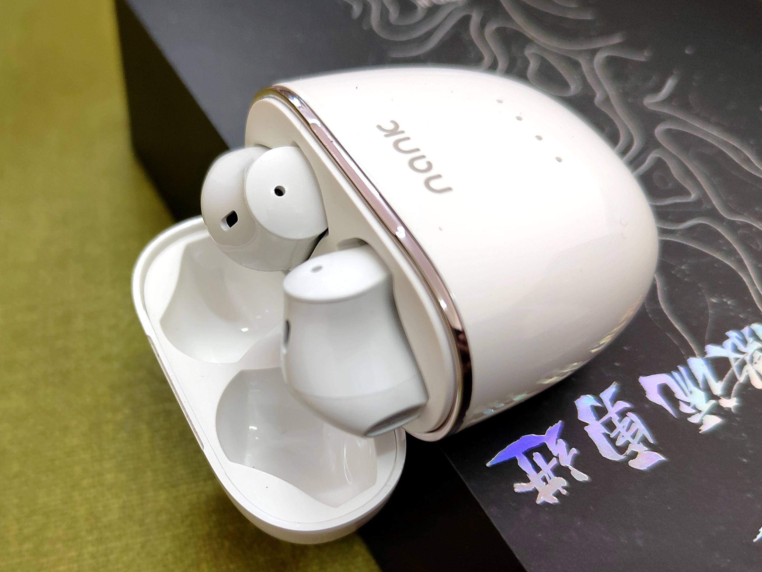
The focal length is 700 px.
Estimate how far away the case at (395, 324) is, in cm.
9.7
